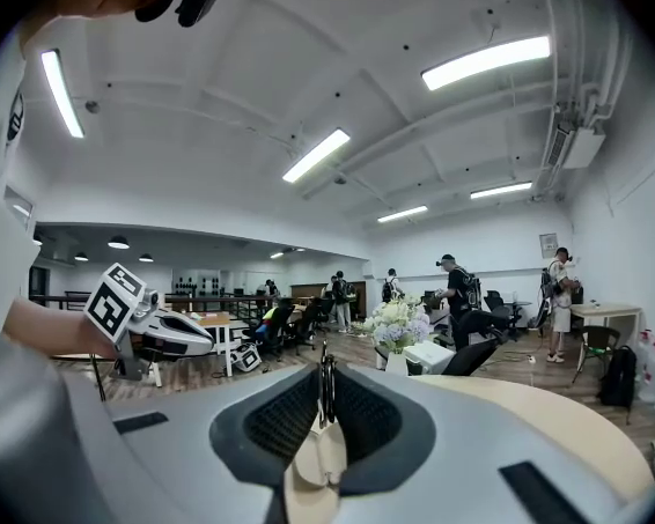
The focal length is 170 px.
How far off is the point at (262,282) from the point at (266,201)?
[a] 1.28 meters
[b] 0.91 meters
[c] 2.54 meters
[d] 1.81 meters
[c] 2.54 meters
camera distance: the point at (491,250) less than the point at (399,314)?
[a] Yes
[b] No
[b] No
How far away does the point at (392,165) sit from the point where this was shot?
[a] 2.94 meters
[b] 2.02 meters
[a] 2.94 meters
From where this photo was taken, how far away is the point at (262,282)?
[a] 7.77 meters
[b] 4.95 meters
[b] 4.95 meters
Of the point at (285,174) and the point at (256,184), which is a longer way from the camera?
[a] the point at (285,174)
[b] the point at (256,184)
[b] the point at (256,184)
Work out how far the point at (266,201) is from the camera's viewpoint.
[a] 3.33 meters
[b] 2.27 meters
[c] 1.55 meters
[d] 1.06 meters
[a] 3.33 meters
